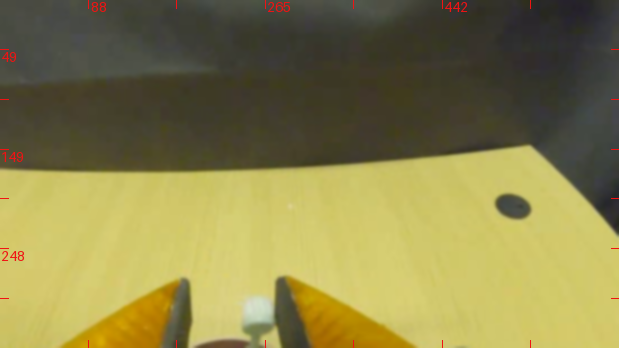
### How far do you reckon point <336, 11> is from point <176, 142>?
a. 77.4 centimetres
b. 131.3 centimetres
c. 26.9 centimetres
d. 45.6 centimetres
c. 26.9 centimetres

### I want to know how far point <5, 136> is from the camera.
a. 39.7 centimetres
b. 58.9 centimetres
a. 39.7 centimetres

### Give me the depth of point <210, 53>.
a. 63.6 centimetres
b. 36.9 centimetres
b. 36.9 centimetres

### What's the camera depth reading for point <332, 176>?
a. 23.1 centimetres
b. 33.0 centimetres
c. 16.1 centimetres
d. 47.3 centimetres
d. 47.3 centimetres

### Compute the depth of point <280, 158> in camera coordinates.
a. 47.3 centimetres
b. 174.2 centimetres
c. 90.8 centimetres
a. 47.3 centimetres

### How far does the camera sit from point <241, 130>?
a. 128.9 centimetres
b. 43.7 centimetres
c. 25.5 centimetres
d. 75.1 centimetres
b. 43.7 centimetres

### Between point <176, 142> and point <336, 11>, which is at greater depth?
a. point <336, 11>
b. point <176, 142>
b. point <176, 142>

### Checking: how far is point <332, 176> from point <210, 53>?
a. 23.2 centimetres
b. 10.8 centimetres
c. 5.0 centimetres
a. 23.2 centimetres

